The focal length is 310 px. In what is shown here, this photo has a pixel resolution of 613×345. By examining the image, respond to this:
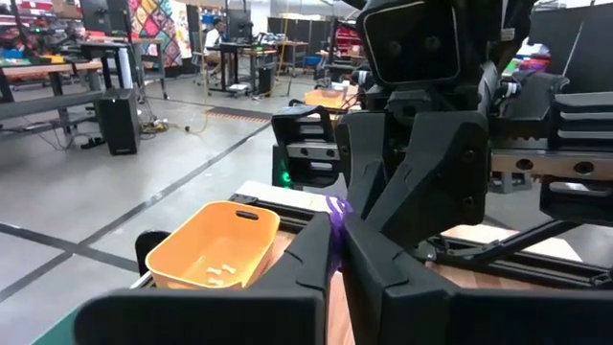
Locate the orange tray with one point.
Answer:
(216,251)

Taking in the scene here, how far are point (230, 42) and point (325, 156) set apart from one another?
5542 millimetres

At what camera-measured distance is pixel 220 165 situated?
9.777ft

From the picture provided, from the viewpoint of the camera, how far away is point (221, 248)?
0.565m

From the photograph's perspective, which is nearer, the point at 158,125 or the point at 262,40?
the point at 158,125

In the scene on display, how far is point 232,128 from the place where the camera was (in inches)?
158.83

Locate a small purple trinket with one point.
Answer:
(334, 207)

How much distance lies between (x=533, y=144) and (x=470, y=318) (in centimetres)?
14.0

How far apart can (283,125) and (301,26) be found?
17.926 feet

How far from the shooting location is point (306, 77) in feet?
17.891

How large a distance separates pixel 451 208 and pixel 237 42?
561.0 centimetres

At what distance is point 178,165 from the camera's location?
9.591 feet

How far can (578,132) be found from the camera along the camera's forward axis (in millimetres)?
133

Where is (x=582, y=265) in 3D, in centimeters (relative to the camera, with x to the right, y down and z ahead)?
(50.4, 16.7, 56.4)

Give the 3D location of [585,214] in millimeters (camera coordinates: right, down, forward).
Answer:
(125, 18, 138)

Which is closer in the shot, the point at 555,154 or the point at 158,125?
the point at 555,154

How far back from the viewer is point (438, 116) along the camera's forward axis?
0.140 metres

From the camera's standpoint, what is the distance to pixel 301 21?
507.3 centimetres

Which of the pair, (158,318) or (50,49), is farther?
(50,49)
